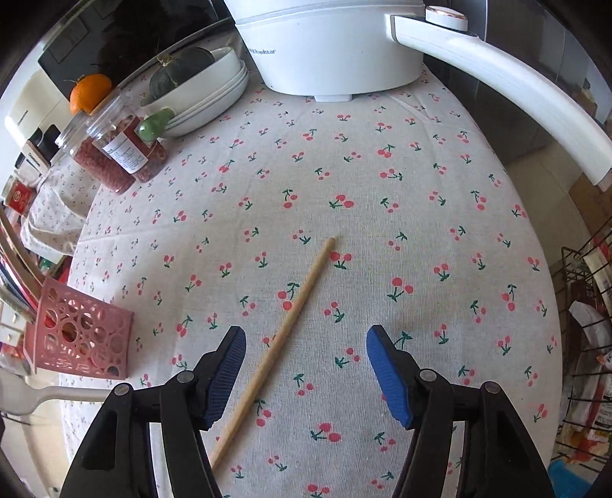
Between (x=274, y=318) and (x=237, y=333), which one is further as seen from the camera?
(x=274, y=318)

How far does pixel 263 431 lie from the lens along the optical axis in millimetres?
119

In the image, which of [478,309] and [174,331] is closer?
[478,309]

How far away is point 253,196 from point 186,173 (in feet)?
0.353

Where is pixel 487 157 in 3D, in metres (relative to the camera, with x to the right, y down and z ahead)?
(0.163, -0.102, 0.150)

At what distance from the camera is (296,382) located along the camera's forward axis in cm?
12.8

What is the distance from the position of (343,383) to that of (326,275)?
66 mm

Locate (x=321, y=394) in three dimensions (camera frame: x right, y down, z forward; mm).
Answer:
(8, 72, 122)

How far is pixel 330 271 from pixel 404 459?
0.419 feet

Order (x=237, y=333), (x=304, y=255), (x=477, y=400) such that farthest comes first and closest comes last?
(x=304, y=255) → (x=237, y=333) → (x=477, y=400)

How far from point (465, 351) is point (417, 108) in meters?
0.230

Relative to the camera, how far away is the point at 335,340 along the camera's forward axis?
0.434 feet

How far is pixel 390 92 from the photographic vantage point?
0.658ft

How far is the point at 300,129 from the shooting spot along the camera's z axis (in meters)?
0.204

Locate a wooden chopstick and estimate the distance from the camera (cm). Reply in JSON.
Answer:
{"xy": [291, 318], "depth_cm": 14.1}

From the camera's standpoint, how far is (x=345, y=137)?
0.615ft

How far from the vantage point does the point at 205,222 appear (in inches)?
7.37

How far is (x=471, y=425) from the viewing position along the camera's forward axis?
55 mm
